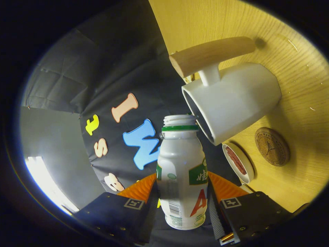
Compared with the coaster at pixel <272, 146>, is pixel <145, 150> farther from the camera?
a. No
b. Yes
b. Yes
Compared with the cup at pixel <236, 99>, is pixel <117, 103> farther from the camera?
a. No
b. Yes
b. Yes
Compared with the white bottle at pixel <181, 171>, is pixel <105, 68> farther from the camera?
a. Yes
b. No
a. Yes
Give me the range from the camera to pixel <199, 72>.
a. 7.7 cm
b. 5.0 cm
a. 7.7 cm
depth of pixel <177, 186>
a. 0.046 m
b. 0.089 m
b. 0.089 m
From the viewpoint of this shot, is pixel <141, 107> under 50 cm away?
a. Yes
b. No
b. No
